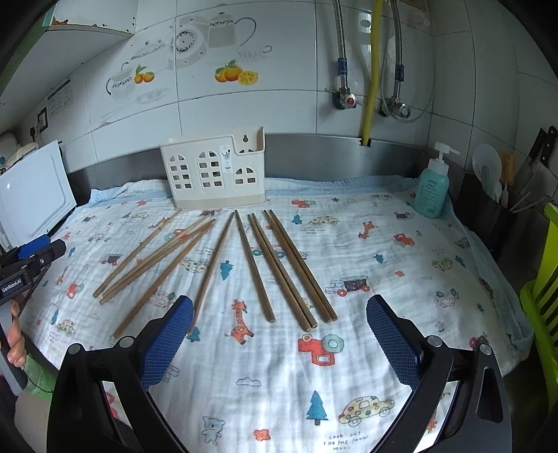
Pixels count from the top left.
Out of the point at [434, 190] and the point at [168, 199], which is closer in?
Answer:
I'd say the point at [434, 190].
The point at [164, 297] or the point at [332, 406]: which one is farther away from the camera?
Answer:
The point at [164, 297], it's more distant.
what is distance between the point at [164, 297] and the point at [405, 217]
(in meters)
Answer:
The distance is about 0.429 m.
Can you tell if the point at [404, 314] is closer to the camera than the point at [405, 217]?
Answer:
yep
Say the depth of the point at [261, 130]. (in meters)
Answer:
The point at [261, 130] sits about 0.363 m away.
Checking: how far is the point at [332, 406] from the point at [404, 314], in meters?
Answer:
Best guess: 0.134 m.
The point at [434, 190] is how far from the point at [261, 130], in meters?
Answer:
It's about 0.364 m.
